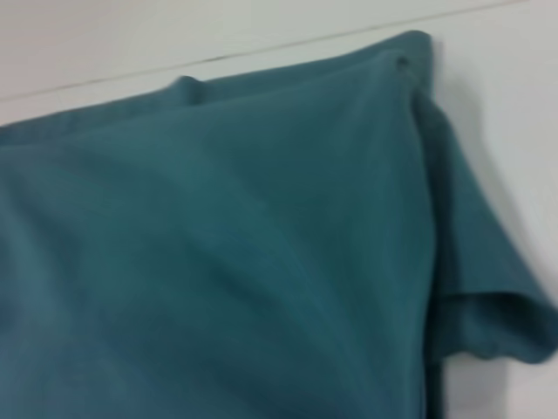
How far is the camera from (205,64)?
397 mm

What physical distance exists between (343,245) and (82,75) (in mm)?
307

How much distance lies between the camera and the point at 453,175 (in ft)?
0.849

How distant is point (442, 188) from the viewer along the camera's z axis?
0.847ft

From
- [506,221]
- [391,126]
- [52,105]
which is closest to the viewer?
[506,221]

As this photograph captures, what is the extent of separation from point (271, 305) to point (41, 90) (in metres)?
0.326

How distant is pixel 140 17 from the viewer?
1.546 feet

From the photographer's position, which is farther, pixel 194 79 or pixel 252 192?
pixel 194 79

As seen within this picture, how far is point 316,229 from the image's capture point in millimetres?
270

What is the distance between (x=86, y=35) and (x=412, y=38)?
1.024 ft

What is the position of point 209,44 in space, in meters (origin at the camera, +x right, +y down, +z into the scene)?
(-0.057, -0.129, 0.410)

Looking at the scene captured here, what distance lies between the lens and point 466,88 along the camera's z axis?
0.961ft

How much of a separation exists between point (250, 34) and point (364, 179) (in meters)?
0.182

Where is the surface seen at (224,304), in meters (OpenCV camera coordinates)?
(-0.030, 0.047, 0.270)

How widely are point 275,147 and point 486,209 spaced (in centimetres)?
12.0

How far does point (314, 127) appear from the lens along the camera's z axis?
303mm

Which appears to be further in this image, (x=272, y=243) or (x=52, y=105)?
(x=52, y=105)

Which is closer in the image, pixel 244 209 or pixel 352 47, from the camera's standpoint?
pixel 244 209

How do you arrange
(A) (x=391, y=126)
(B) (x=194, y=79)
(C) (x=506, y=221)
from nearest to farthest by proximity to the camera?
(C) (x=506, y=221), (A) (x=391, y=126), (B) (x=194, y=79)

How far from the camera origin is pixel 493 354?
21.5 cm

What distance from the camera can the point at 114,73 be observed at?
0.435 meters

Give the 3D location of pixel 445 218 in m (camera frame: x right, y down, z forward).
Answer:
(0.076, 0.003, 0.249)
